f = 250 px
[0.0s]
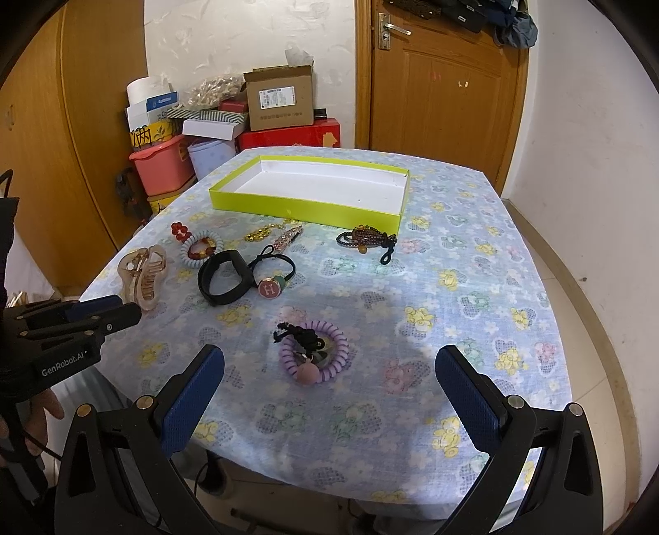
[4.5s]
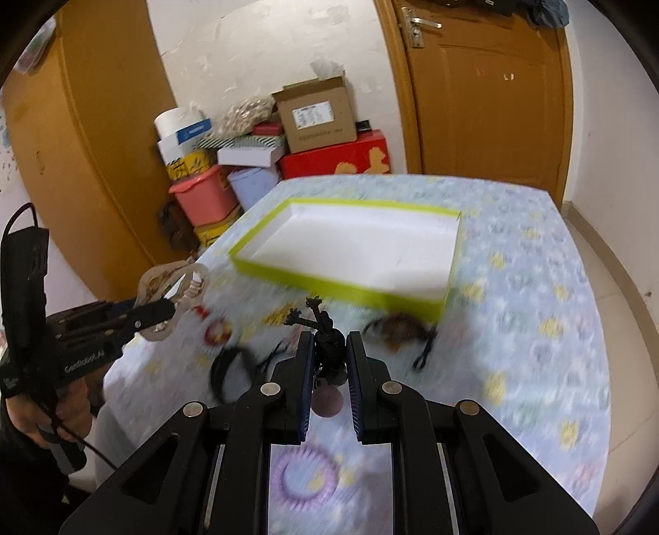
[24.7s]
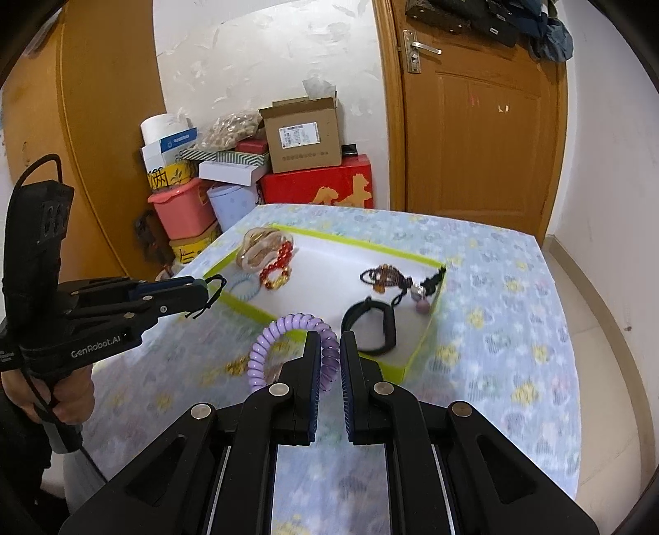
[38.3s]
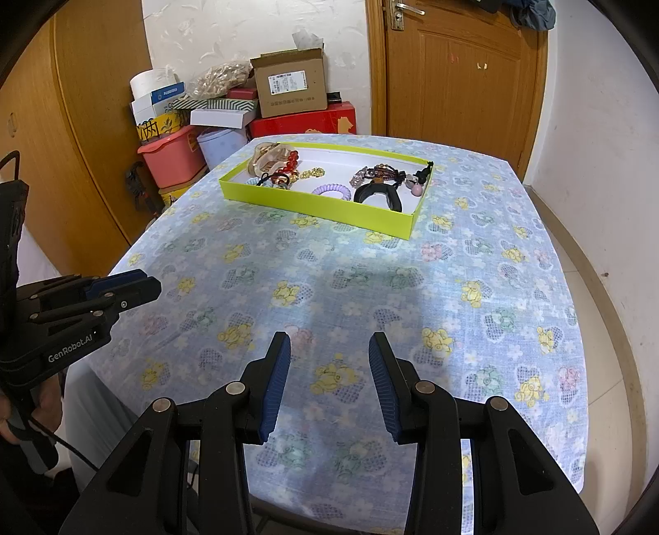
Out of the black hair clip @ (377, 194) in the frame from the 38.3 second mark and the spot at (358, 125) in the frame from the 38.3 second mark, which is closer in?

the black hair clip @ (377, 194) in the frame from the 38.3 second mark

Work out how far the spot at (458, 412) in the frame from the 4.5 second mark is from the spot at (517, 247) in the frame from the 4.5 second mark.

about 286 millimeters

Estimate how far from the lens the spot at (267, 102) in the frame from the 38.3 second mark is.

about 739 millimeters

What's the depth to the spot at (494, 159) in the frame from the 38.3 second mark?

about 396 millimeters

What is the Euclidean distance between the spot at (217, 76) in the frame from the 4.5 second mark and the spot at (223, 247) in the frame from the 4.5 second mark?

about 910 millimeters

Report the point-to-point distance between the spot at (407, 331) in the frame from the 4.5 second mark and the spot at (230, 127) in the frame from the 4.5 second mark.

about 842 millimeters

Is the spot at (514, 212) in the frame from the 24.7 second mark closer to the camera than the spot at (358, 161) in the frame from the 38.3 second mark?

no

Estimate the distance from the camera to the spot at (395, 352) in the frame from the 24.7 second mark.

about 232 millimeters

